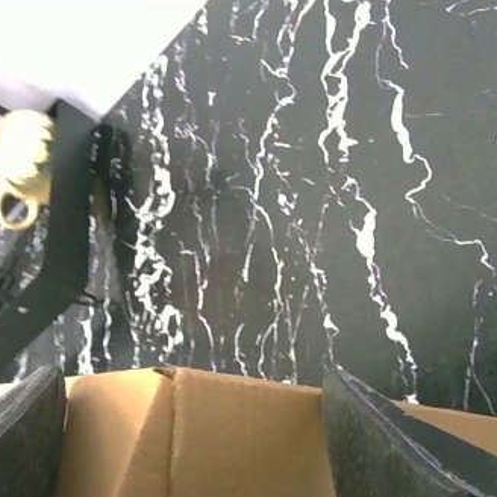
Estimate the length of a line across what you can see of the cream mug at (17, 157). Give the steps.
Real size ≈ 13.3 cm
Opposite edges: (13, 229), (21, 111)
Apparent size = √((21 - 13)² + (229 - 111)²) = 118 px
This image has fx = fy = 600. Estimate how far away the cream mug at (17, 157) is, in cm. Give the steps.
Depth = focal length × real size / apparent size = 600 × 13.3 / 118 = 67.6 cm
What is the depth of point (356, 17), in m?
0.39
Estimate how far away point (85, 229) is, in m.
0.60
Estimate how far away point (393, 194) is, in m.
0.33
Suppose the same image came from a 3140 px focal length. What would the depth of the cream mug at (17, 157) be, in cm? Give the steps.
Depth = focal length × real size / apparent size = 3140 × 13.3 / 118 = 353.9 cm
